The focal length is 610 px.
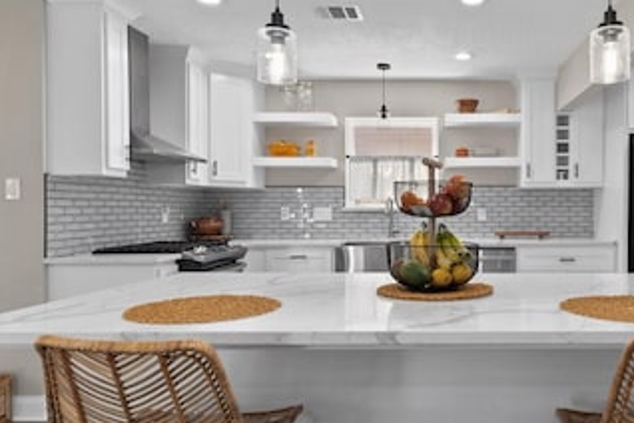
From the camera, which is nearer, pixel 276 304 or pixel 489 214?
pixel 276 304

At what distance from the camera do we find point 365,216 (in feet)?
18.6

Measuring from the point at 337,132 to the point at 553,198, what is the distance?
2.07 m

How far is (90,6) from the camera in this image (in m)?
3.82

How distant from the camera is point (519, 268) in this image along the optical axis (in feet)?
15.7

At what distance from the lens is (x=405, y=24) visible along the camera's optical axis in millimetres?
3897

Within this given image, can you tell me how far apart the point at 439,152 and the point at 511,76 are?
92 cm

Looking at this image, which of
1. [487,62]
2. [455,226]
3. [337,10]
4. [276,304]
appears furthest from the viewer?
[455,226]

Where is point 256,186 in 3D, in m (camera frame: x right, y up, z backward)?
(-0.49, 0.22, -5.57)

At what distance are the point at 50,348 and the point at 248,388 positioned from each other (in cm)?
65

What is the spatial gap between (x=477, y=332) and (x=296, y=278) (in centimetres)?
116

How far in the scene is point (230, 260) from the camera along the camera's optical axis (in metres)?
4.65

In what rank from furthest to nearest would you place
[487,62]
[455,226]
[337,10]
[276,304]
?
[455,226] → [487,62] → [337,10] → [276,304]

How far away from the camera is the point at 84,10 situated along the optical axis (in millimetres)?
3825

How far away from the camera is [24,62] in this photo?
388 centimetres

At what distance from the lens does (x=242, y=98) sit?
543 centimetres

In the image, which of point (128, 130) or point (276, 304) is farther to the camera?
point (128, 130)

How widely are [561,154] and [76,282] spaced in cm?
369

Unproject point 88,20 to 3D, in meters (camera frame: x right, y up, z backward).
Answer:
(-1.25, 1.08, -3.83)

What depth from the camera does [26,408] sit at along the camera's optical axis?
3.83m

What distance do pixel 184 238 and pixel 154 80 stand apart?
1.40 meters

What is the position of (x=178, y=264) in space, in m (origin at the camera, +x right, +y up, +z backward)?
(-0.84, -0.34, -4.13)
